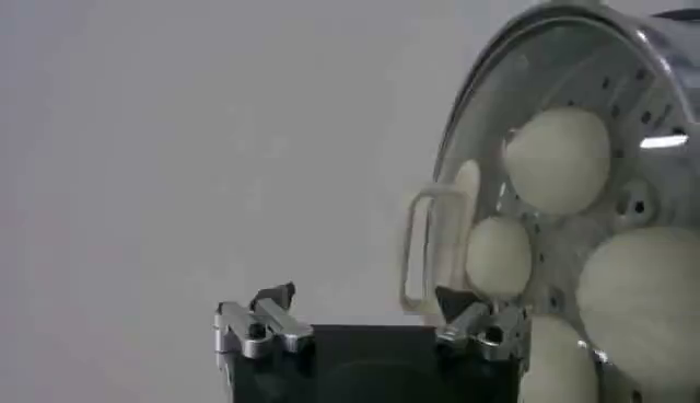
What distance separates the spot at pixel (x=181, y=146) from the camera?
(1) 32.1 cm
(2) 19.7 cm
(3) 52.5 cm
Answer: 3
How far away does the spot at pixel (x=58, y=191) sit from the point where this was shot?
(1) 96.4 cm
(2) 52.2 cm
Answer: 2
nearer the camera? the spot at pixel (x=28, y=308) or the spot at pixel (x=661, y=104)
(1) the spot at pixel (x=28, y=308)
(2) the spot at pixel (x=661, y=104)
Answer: 2
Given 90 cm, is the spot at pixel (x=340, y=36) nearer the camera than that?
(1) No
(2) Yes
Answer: 2
